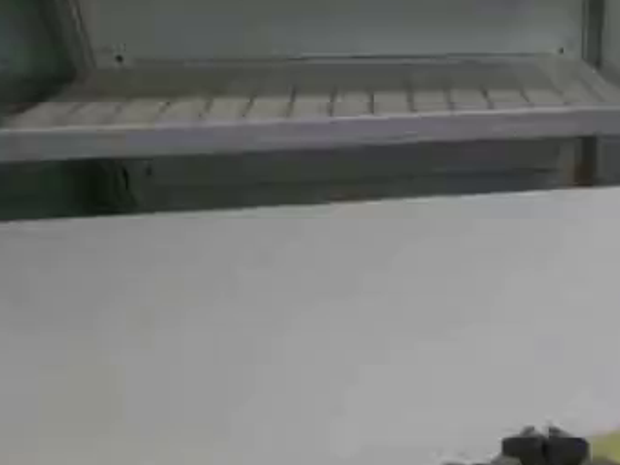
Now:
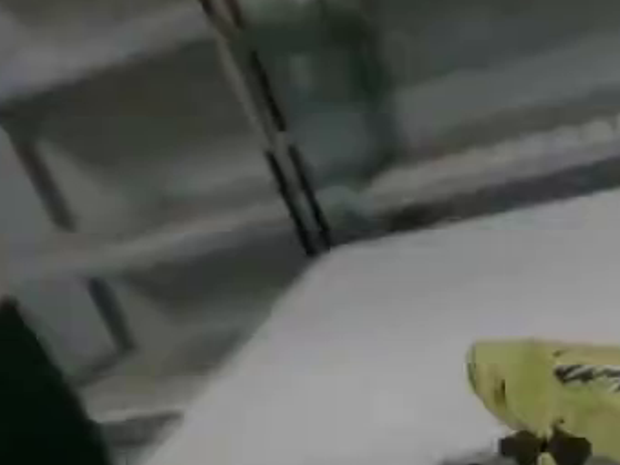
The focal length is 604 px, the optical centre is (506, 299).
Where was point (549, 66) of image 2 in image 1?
[303, 14]
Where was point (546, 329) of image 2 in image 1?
out of view
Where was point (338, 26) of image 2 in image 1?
out of view
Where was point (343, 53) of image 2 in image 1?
out of view
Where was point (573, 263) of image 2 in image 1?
[265, 323]
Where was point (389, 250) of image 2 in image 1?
out of view
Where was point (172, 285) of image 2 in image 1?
out of view
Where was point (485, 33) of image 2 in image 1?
out of view
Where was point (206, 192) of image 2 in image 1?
out of view
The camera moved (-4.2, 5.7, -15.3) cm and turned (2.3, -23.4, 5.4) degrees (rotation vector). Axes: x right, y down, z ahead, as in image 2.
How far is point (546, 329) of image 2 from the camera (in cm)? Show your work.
Match in image 1: out of view, so can't triangulate
Estimated depth ≈ 39.0 cm
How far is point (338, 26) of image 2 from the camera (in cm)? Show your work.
Match in image 1: out of view, so can't triangulate
Estimated depth ≈ 125.8 cm
